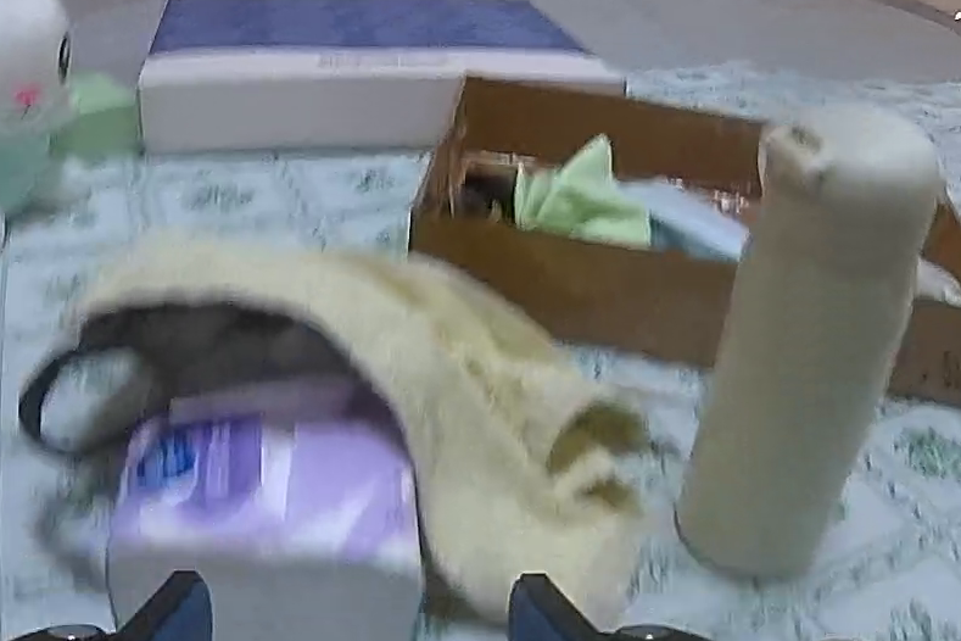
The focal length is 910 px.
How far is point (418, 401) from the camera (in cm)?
30.4
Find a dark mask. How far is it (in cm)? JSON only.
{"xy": [172, 345], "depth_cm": 29.9}
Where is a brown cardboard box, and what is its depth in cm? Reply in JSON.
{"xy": [647, 308], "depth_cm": 43.7}
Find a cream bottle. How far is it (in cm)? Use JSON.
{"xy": [817, 345], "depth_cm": 27.8}
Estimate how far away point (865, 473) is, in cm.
38.6
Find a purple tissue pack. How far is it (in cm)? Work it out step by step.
Position in the image: (269, 540)
Edge pixels: (109, 532), (420, 529)
Apparent size = √((420 - 109)² + (532 - 529)²) = 311 px
Physical size ≈ 9.4 cm
Depth = focal length × physical size / apparent size = 910 × 9.4 / 311 = 27.5 cm
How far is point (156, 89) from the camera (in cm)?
59.8
